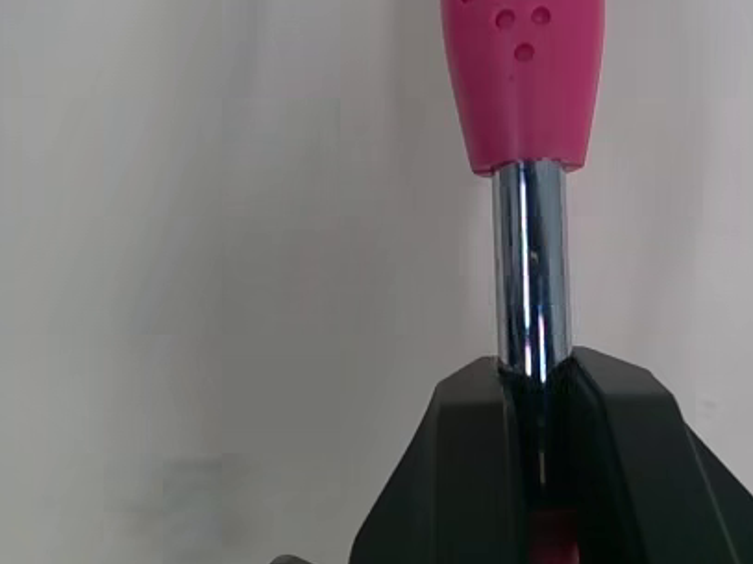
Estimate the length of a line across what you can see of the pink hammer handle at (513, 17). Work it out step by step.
Physical size ≈ 2.1 cm
Opposite edges: (443, 17), (602, 17)
Size in the image = 602 − 443 = 159 px
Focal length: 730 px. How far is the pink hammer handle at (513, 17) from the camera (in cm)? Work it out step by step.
Distance = focal length × physical size / size in the image = 730 × 2.1 / 159 = 9.6 cm
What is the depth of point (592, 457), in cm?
7.2
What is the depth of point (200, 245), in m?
0.17
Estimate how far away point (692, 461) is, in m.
0.07
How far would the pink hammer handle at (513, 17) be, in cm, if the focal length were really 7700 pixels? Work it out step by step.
Distance = focal length × physical size / size in the image = 7700 × 2.1 / 159 = 101.7 cm
